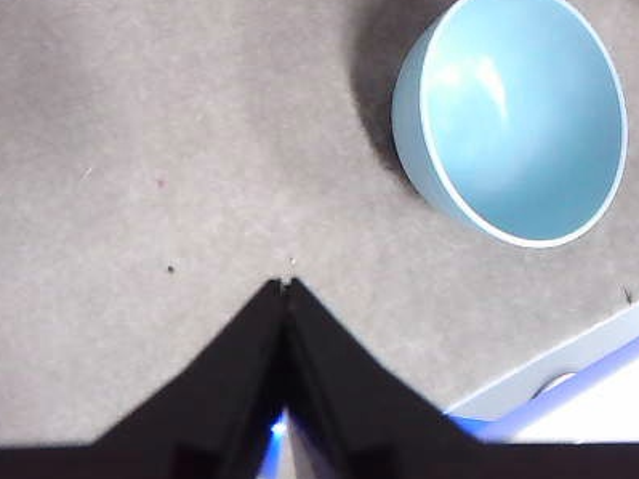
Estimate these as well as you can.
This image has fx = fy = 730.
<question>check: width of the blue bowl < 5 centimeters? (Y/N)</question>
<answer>N</answer>
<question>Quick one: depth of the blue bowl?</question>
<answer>38.7 centimeters</answer>
